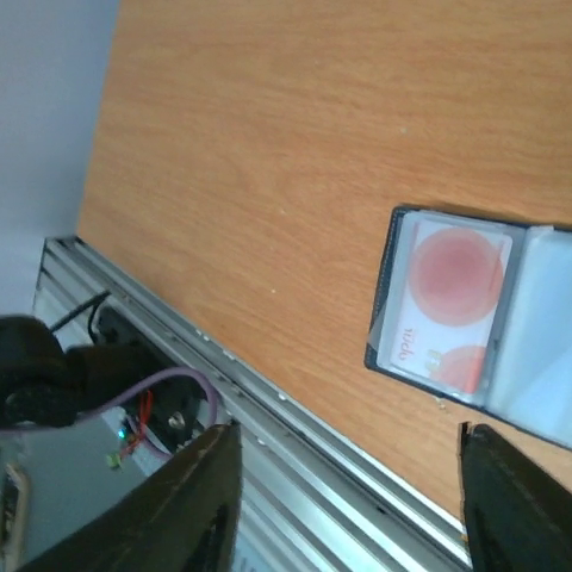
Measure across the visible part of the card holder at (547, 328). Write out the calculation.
True size ≈ 10.0 cm
Opposite edges: (531, 433), (565, 229)
Size in pixels = √((565 − 531)² + (433 − 229)²) = 207 px
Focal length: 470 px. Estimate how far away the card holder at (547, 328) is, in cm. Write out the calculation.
Distance from the camera = focal length × true size / size in pixels = 470 × 10.0 / 207 = 22.7 cm
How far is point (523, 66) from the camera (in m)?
0.246
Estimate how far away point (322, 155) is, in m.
0.334
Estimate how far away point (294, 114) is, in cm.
35.3
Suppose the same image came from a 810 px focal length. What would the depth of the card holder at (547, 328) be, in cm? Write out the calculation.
Distance from the camera = focal length × true size / size in pixels = 810 × 10.0 / 207 = 39.1 cm
